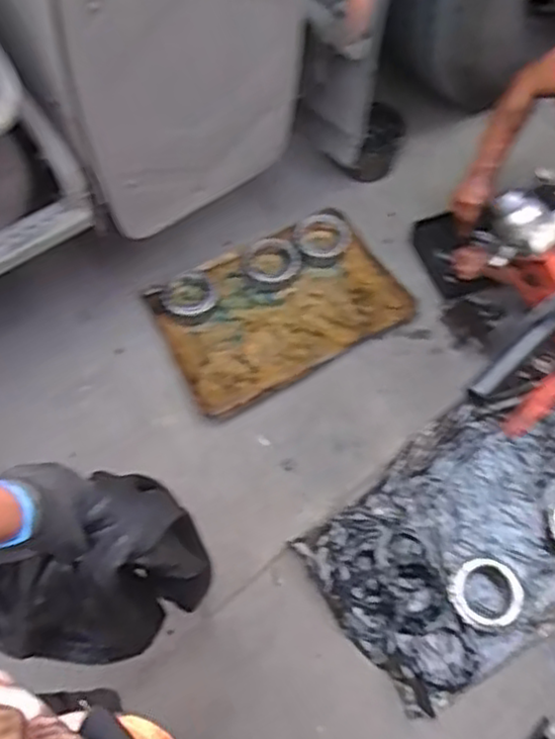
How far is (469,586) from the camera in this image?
1.385 metres

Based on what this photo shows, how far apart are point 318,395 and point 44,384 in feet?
2.030

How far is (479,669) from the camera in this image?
4.391ft

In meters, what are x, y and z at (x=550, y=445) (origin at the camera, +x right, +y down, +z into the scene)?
(0.584, 0.161, 1.529)

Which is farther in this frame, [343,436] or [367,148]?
[367,148]

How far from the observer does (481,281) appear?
1.688 m

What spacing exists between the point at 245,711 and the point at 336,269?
0.973m

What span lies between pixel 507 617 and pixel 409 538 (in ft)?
0.742

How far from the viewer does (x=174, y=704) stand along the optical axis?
51.71 inches

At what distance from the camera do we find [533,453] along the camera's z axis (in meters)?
1.521

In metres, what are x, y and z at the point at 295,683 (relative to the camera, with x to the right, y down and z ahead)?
(0.033, 0.575, 1.332)

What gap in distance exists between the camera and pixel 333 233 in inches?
69.58

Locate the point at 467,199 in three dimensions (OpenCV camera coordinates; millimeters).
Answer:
(446, -399, 1641)

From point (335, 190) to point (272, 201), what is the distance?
17.3 cm

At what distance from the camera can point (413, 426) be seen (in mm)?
1547

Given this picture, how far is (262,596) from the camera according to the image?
140.3cm

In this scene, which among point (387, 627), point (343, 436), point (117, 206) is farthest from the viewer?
point (343, 436)

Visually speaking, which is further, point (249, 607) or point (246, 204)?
point (246, 204)

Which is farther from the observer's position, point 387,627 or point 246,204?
point 246,204

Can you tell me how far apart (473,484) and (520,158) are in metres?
0.893

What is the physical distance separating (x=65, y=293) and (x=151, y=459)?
0.472m

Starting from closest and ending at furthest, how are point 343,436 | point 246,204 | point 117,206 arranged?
point 117,206, point 343,436, point 246,204

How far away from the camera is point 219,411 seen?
1.545m
